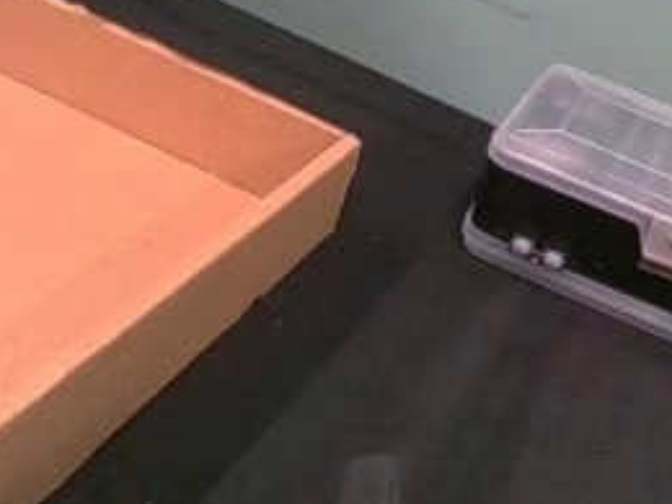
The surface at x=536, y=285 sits 15 inches from the camera.
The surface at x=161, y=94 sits 15 inches from the camera.
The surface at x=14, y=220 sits 14 inches from the camera.
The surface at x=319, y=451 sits 12 inches from the camera.
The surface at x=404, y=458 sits 12 inches from the camera.
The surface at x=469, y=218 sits 15 inches from the camera.
